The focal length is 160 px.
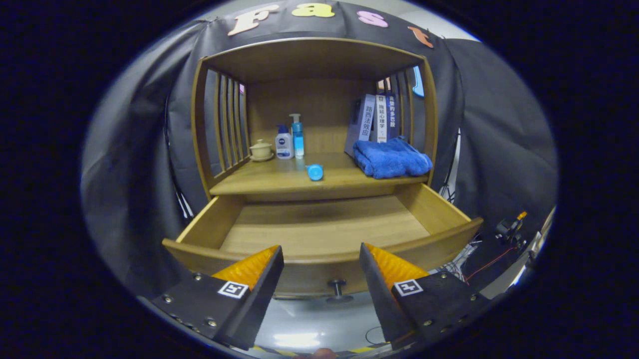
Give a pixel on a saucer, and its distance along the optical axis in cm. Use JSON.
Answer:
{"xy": [261, 159], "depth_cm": 56.4}

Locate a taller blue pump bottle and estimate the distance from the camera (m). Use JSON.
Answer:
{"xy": [297, 135], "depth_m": 0.569}

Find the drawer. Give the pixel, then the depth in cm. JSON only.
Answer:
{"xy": [319, 227], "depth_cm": 38.1}

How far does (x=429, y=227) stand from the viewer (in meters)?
0.326

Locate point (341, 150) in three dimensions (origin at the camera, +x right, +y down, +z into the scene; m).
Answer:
(0.076, -0.177, 0.691)

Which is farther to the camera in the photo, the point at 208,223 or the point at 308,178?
the point at 308,178

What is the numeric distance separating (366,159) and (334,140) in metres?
0.333

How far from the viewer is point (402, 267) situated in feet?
0.305

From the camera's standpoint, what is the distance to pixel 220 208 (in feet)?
1.050

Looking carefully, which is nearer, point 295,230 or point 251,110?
point 295,230

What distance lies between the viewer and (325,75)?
49.7 cm

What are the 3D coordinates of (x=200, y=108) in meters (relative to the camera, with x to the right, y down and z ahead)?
(-0.279, -0.202, 0.249)

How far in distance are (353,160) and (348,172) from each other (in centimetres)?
15.5

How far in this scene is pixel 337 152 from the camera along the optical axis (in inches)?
26.92

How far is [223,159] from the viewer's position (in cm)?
39.2

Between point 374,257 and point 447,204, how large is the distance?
26.8 cm

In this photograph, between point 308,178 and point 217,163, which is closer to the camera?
point 308,178

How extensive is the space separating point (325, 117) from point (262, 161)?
324mm

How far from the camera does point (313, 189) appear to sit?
1.098 ft

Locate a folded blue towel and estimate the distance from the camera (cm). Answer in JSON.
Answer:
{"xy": [392, 157], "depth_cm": 34.5}

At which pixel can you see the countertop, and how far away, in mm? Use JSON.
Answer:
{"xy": [279, 179], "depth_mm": 374}

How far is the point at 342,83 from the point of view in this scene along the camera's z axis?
0.551 m
